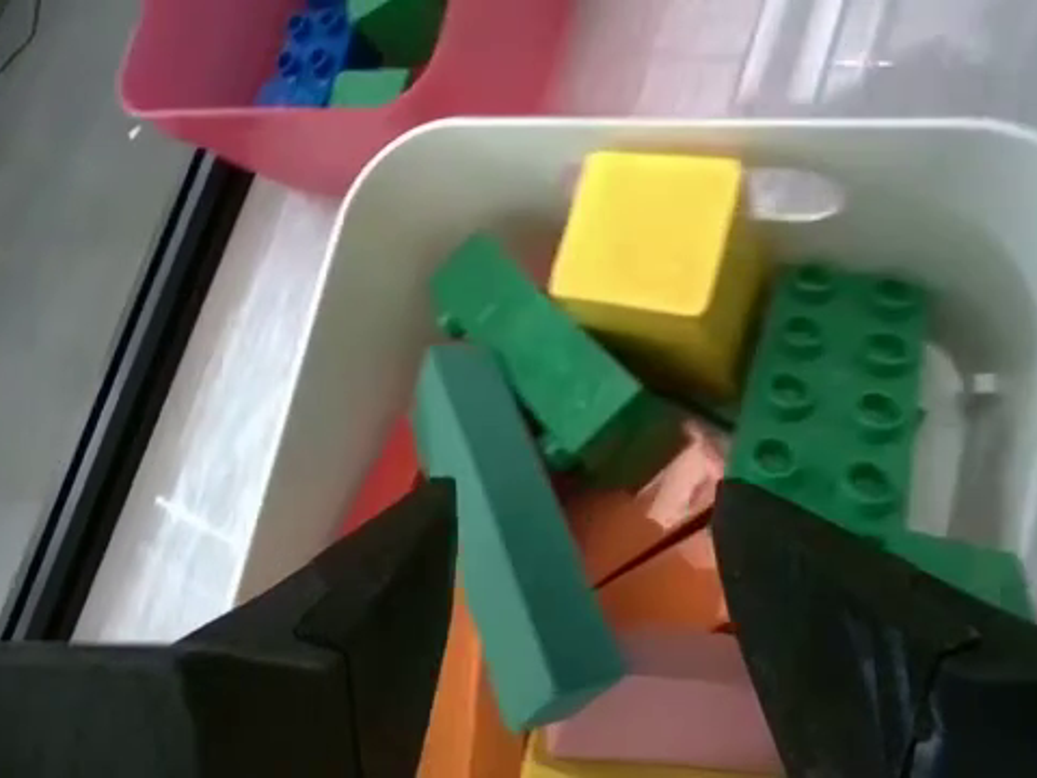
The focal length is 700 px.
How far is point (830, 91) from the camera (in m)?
0.198
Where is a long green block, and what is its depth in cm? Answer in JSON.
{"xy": [612, 424], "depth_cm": 13.6}
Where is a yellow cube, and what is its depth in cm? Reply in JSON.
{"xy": [660, 269], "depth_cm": 12.4}
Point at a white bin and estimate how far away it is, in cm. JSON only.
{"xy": [981, 212], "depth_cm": 11.8}
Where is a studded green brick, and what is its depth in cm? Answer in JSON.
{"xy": [828, 411], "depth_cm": 13.5}
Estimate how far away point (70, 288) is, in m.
1.758
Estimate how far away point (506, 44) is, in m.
0.205
